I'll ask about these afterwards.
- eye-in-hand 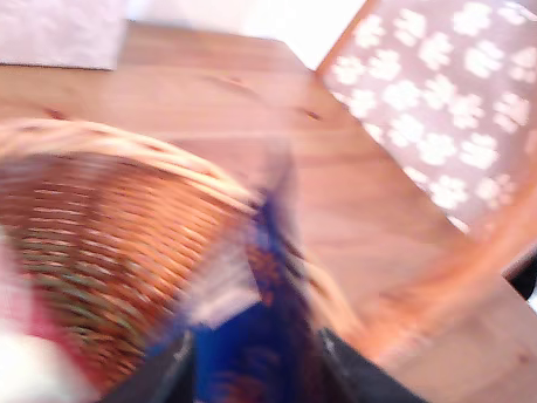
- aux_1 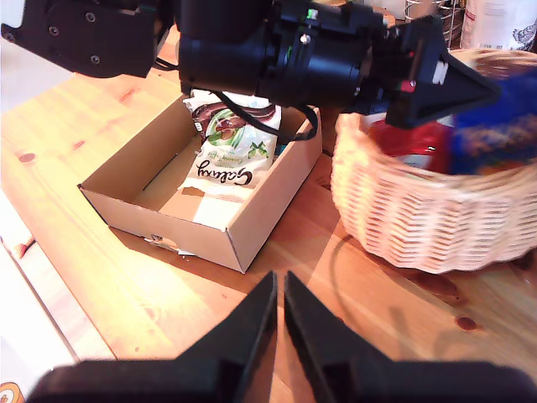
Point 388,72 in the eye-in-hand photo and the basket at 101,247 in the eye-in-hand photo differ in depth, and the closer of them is the basket at 101,247 in the eye-in-hand photo.
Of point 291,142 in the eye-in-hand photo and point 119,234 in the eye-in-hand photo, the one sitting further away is point 291,142 in the eye-in-hand photo.
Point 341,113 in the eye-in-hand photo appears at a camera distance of 61.5 centimetres.
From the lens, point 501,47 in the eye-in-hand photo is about 50.7 centimetres away.
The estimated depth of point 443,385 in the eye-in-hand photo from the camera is 36.6 centimetres.
